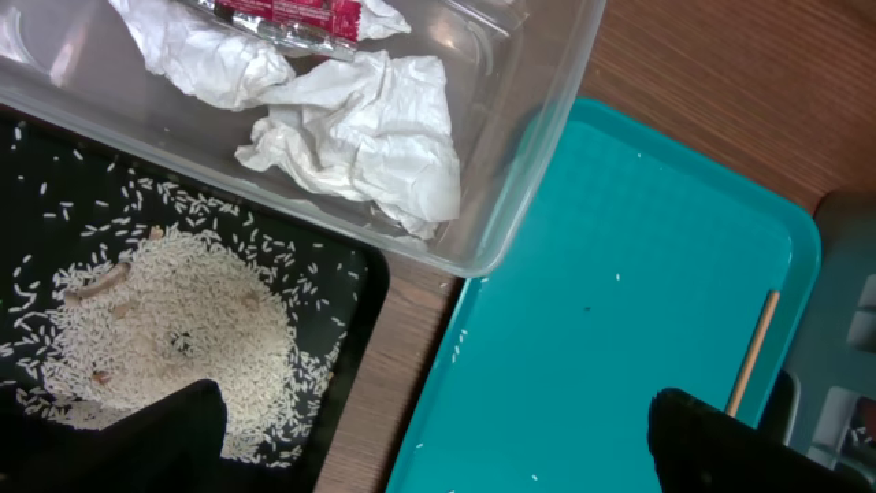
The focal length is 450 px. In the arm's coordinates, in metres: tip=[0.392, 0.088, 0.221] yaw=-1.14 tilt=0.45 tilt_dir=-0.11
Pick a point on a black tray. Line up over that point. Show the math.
Black tray: at (37, 158)
Where the gripper would land: (361, 272)
Gap right in the picture ≈ -0.190 m
Gap up in the picture ≈ 0.073 m
Picture right, in the arm's axes = (cos(yaw), sin(yaw)) = (cos(-1.14), sin(-1.14)) = (0.418, -0.909)
Picture up, in the arm's axes = (-sin(yaw), cos(yaw)) = (0.909, 0.418)
Move = gap right · picture right + gap up · picture up = -0.190 · (0.418, -0.909) + 0.073 · (0.909, 0.418) = (-0.013, 0.203) m
New position = tip + move = (0.392, 0.088) + (-0.013, 0.203) = (0.379, 0.291) m
Distance to move = √((-0.013)² + 0.203²) = 0.203 m
Lined up to begin with (within 0.02 m)? 0.203 ≥ 0.02, so no
